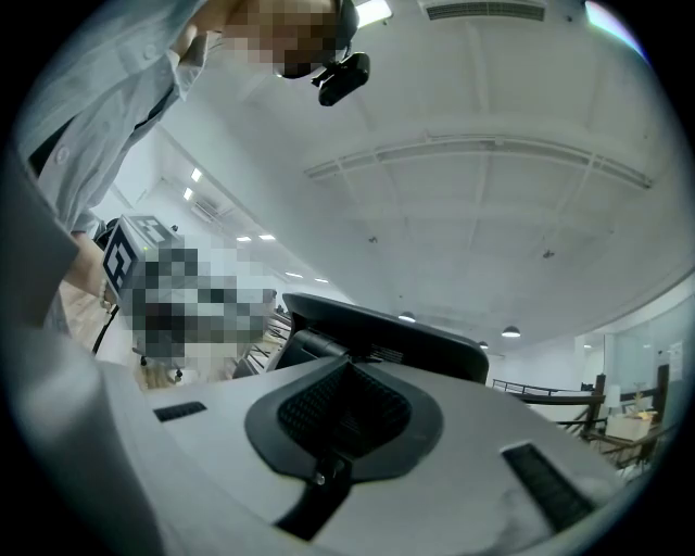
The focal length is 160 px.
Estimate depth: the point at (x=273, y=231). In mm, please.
2590
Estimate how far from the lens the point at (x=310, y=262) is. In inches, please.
133.1
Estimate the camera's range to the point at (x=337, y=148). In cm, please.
207.0
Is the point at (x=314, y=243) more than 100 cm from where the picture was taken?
yes
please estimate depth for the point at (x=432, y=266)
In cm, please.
399.1
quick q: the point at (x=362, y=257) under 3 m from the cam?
no
